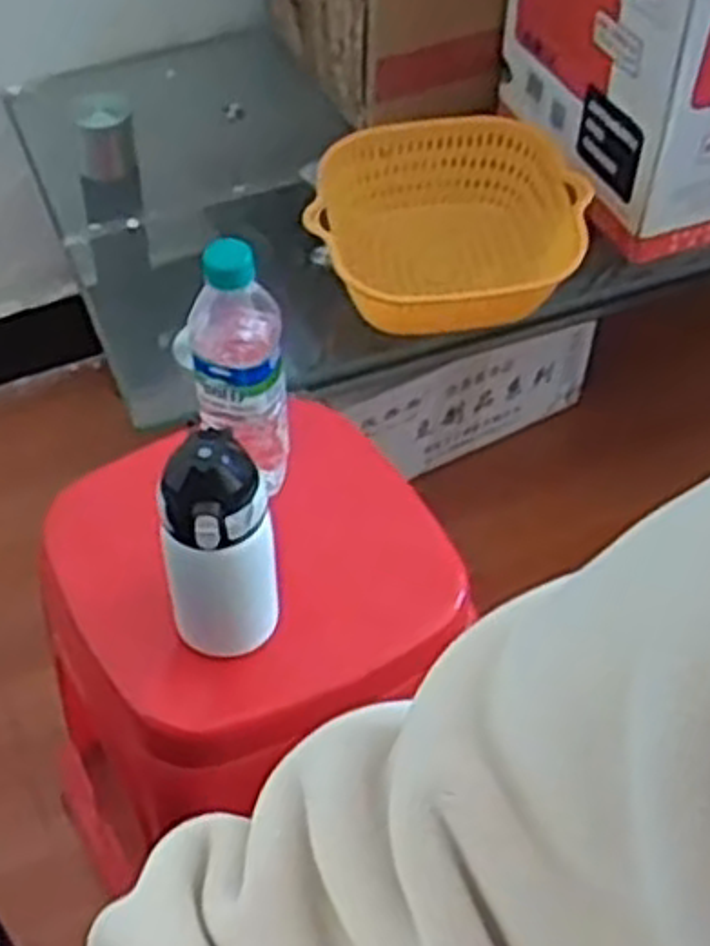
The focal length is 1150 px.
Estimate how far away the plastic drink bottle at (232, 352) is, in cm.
84.0
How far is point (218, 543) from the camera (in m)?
0.74
